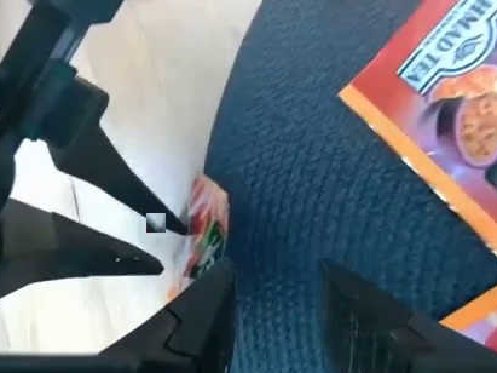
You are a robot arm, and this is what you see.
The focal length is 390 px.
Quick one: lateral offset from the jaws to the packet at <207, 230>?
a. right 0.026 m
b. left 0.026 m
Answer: b. left 0.026 m
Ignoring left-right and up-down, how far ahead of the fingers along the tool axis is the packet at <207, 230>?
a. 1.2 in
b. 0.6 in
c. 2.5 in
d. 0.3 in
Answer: c. 2.5 in
